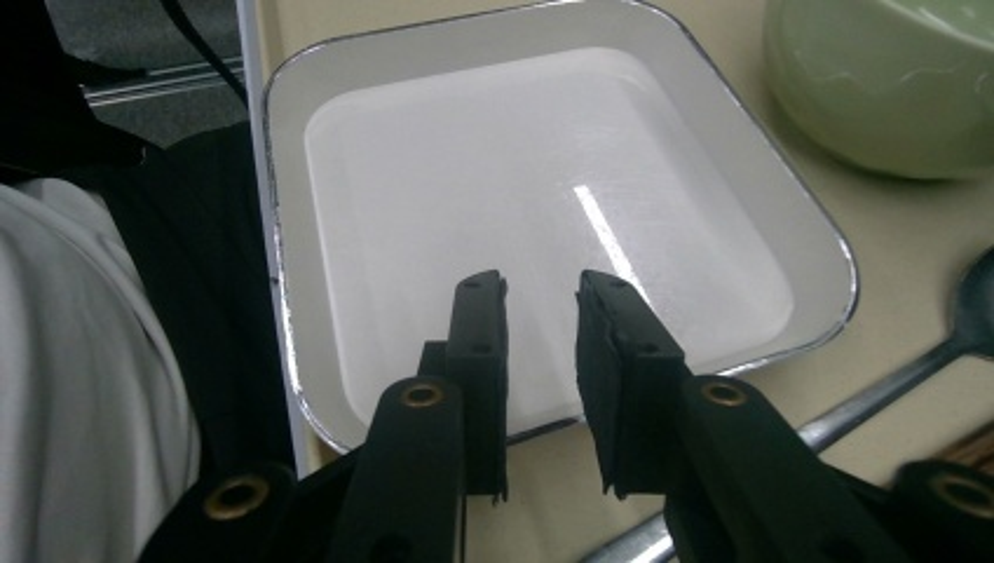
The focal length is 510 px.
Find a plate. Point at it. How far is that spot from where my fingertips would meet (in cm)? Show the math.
Where the fingertips would meet: at (536, 311), depth ≈ 11.2 cm
Plate: at (528, 151), depth ≈ 18.1 cm
Forward = object depth − fingertip depth = 18.1 − 11.2 = 6.9 cm
Right of the fingertips ≈ 0.3 cm
Down from the fingertips ≈ -5.3 cm
Distance = √(forward² + right² + down²) = √(6.9² + 0.3² + (-5.3)²) = 8.7 cm
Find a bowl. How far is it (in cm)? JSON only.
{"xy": [892, 80], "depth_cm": 14.2}
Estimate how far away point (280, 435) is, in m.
0.232
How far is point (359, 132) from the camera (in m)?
0.185
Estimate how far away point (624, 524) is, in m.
0.124
